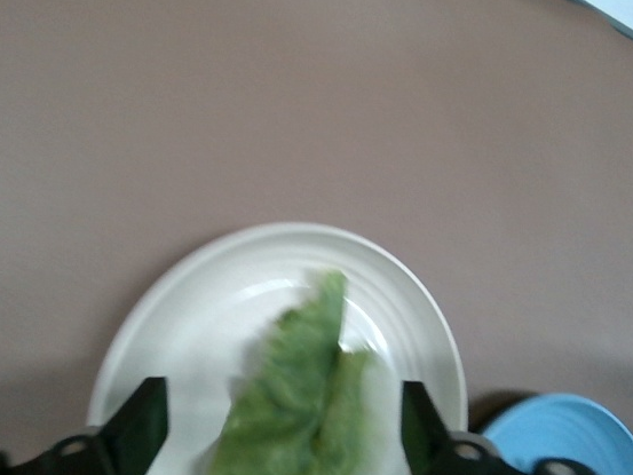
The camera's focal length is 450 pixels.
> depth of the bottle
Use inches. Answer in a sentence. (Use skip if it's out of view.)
skip
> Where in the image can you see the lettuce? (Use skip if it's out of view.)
(297,417)
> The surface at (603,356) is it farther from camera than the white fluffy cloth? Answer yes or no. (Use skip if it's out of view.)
skip
